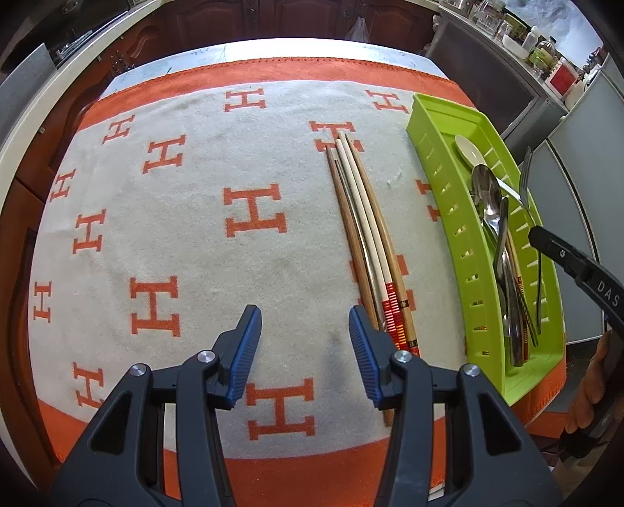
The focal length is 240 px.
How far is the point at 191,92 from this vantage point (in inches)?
8.94

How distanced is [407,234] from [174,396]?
192mm

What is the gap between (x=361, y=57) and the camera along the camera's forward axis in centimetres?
29.7

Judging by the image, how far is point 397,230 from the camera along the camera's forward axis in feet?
0.62

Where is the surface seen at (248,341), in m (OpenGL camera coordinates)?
(-0.027, -0.038, -0.095)

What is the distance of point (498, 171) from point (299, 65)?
11.65 inches

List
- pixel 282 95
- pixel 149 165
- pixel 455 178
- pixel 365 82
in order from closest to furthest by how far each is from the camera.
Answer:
pixel 455 178, pixel 149 165, pixel 282 95, pixel 365 82

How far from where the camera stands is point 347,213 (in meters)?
0.19

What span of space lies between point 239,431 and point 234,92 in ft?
1.10

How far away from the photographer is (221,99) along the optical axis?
0.22 meters

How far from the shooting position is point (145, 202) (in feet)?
0.57

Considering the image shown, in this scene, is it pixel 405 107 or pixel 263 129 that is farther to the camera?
pixel 405 107

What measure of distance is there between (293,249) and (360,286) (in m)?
0.06

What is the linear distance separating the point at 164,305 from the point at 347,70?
1.173 feet

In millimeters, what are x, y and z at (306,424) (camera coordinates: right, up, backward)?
(-3, -118, -136)

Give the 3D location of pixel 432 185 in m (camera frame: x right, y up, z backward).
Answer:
(0.118, 0.065, -0.206)

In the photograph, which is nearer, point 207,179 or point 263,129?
point 207,179

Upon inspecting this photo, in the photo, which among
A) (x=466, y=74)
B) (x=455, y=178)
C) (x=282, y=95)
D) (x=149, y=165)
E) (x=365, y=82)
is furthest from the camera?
(x=466, y=74)

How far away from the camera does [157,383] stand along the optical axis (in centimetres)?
6.3

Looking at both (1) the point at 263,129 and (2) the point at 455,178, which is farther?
(1) the point at 263,129

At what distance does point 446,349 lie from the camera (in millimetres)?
161

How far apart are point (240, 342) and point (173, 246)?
0.392 ft

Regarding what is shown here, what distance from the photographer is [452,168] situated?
166 millimetres
